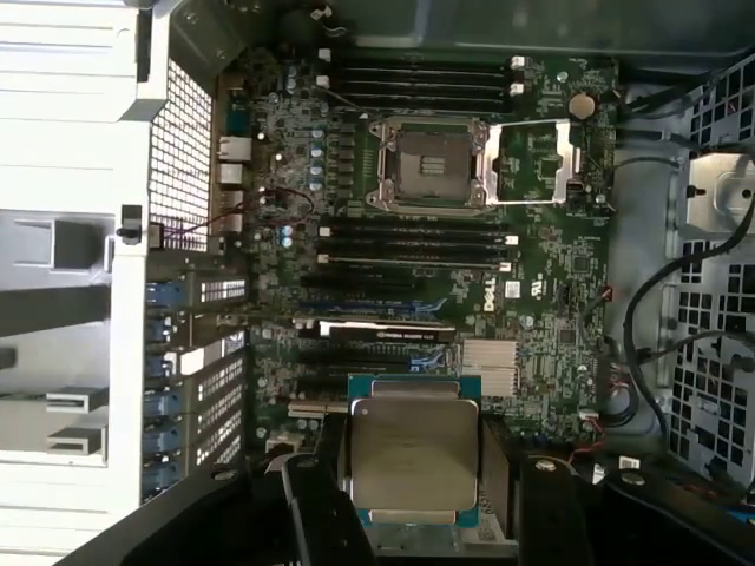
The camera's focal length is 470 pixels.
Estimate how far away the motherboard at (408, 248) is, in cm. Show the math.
Real size ≈ 29.4 cm
Endpoints: (238, 248), (606, 248)
Size in the image = 606 - 238 = 368 px
Depth = focal length × real size / size in the image = 470 × 29.4 / 368 = 37.5 cm
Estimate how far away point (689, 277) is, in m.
0.366
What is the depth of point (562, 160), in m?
0.338
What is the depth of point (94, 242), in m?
0.394
